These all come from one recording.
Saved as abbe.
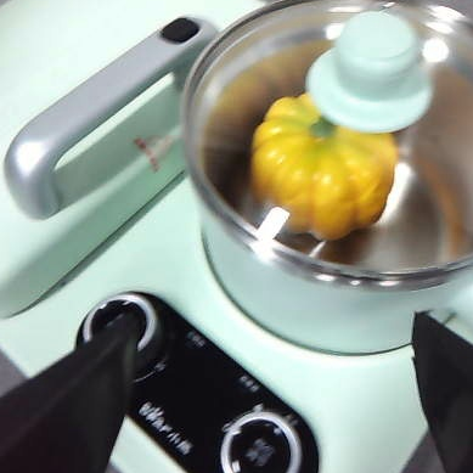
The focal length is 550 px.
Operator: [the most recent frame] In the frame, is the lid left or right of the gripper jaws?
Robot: Right.
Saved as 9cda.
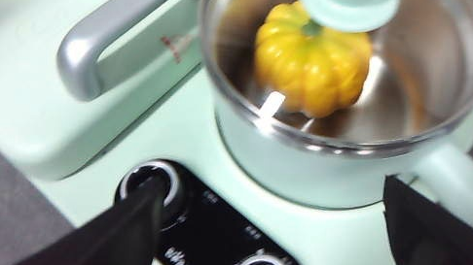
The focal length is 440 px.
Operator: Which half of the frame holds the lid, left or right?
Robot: Right.
